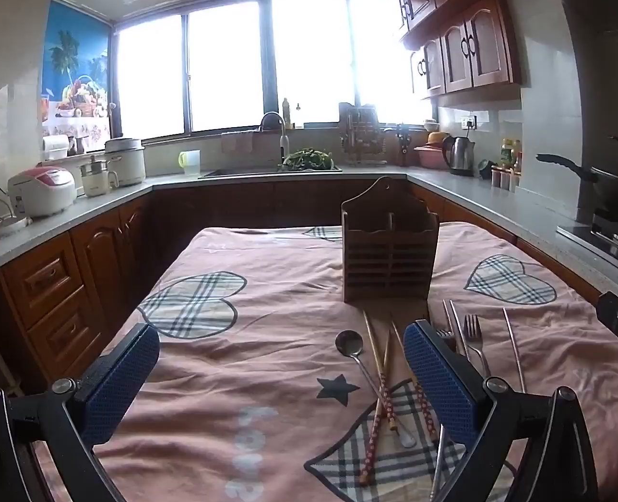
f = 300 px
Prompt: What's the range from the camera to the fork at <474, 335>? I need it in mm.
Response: about 350 mm

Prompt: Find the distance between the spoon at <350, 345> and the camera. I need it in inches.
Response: about 13.8 in

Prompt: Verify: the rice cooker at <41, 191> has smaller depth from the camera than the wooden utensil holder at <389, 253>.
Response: no

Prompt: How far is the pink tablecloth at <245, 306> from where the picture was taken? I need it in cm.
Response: about 43.2 cm

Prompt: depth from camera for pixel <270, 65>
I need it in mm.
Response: about 1900 mm

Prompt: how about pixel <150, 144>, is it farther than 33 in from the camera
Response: yes

